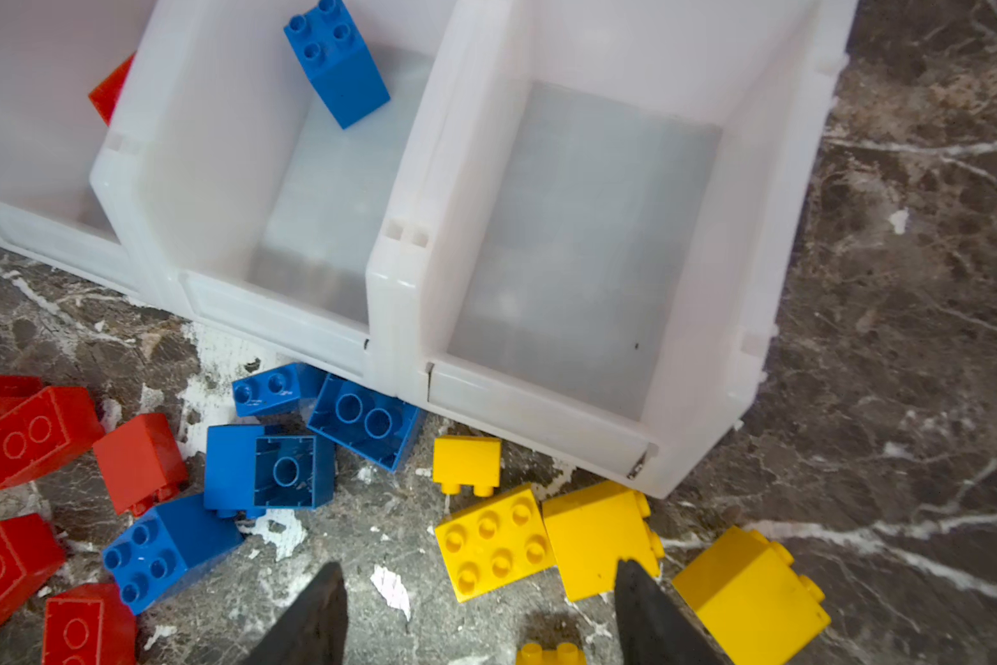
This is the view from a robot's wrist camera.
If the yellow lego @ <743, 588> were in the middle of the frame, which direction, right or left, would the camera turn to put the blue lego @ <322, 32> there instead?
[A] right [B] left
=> B
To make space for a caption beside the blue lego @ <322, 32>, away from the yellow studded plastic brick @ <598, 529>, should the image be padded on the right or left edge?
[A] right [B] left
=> B
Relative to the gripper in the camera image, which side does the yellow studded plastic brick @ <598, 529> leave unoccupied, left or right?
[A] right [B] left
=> B
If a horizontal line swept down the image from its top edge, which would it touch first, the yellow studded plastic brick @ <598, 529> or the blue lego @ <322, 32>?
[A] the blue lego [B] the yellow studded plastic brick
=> A
